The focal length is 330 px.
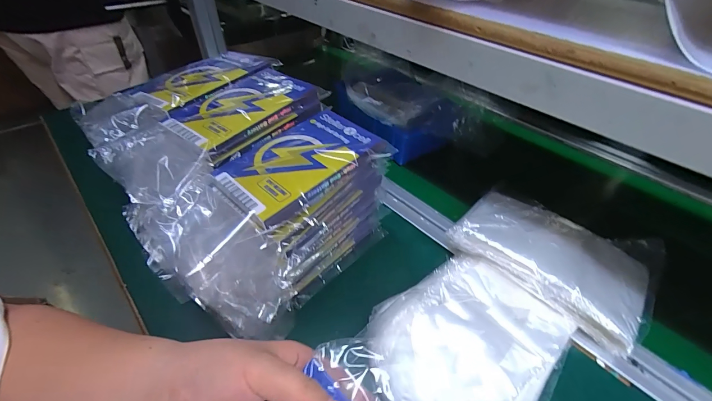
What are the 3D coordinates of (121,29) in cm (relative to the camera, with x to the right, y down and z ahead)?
(-61.6, -44.8, 85.2)

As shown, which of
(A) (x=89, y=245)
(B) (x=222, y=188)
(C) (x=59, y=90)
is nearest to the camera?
(B) (x=222, y=188)

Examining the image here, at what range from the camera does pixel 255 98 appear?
1.041 feet

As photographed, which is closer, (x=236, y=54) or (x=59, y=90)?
(x=236, y=54)

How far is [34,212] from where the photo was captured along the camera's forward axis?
158.8 centimetres

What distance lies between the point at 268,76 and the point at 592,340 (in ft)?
1.365

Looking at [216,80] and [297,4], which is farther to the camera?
[297,4]

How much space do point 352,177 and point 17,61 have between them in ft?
3.657

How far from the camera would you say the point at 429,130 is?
436mm

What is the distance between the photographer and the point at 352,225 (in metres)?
0.344

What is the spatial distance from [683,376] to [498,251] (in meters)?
0.188

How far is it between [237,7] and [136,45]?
343mm

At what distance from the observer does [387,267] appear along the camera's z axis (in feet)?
1.226

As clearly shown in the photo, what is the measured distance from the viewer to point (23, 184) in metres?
1.553

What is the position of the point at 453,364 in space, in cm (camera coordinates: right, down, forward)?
(8.3, 13.9, 27.5)

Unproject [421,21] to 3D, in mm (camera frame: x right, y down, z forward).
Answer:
(62, -170, 308)

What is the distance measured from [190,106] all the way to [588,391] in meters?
0.442

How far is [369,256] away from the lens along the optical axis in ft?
1.232

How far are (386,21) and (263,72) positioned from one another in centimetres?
14.3

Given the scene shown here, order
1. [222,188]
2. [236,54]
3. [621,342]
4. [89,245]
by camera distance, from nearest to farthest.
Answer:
[222,188], [621,342], [236,54], [89,245]

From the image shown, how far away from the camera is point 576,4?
368 mm

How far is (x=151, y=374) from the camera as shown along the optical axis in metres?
0.201

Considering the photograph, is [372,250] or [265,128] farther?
[372,250]
